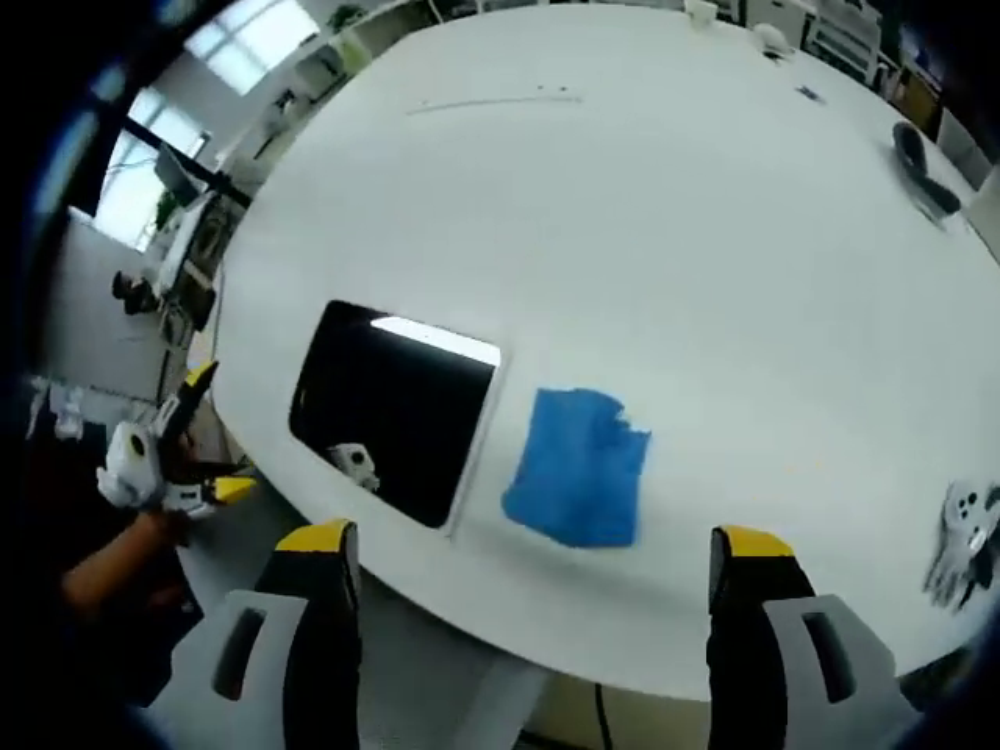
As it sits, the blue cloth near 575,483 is 1 in tall.
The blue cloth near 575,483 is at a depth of 8 in.
